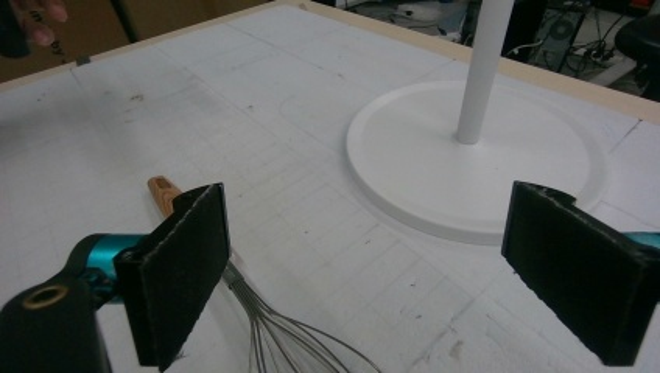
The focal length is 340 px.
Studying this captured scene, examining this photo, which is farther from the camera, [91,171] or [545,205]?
[91,171]

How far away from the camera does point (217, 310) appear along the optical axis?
20.4cm

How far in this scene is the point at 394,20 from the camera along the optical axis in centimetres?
239.8

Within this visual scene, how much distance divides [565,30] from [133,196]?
1.76m

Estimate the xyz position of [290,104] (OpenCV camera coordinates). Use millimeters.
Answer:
(-43, -90, 374)

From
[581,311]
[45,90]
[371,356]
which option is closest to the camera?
[581,311]

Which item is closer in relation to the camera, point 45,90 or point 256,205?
point 256,205

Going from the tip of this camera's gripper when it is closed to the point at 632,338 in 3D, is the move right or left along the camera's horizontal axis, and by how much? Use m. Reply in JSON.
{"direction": "right", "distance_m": 0.047}

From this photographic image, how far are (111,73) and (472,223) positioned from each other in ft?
1.68

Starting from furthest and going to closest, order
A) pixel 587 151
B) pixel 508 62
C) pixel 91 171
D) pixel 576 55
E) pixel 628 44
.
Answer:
pixel 576 55 → pixel 628 44 → pixel 508 62 → pixel 91 171 → pixel 587 151

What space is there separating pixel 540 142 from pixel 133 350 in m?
0.33

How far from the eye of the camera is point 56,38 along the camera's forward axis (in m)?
1.54

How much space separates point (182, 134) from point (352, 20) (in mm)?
374

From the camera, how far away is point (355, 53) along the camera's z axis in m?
0.46

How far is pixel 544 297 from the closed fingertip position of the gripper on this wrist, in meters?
0.06

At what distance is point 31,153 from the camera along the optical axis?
0.35 metres

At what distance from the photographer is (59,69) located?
0.50 metres

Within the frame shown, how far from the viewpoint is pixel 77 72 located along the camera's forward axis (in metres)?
0.49

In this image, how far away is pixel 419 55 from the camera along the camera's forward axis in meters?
0.44

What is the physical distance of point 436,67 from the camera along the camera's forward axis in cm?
41.3

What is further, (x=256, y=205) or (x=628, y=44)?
(x=628, y=44)

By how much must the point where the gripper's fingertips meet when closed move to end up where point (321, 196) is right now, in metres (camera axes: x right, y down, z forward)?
(-0.015, 0.002, 0.155)

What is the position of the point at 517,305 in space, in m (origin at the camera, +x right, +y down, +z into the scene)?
(0.107, 0.068, 0.192)

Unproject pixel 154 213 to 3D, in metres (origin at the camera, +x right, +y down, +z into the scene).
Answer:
(-0.139, 0.022, 0.268)

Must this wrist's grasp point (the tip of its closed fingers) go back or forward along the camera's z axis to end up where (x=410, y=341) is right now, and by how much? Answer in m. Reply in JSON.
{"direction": "forward", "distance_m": 0.070}

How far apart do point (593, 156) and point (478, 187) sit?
10.0 centimetres

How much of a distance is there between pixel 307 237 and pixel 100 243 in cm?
17.3
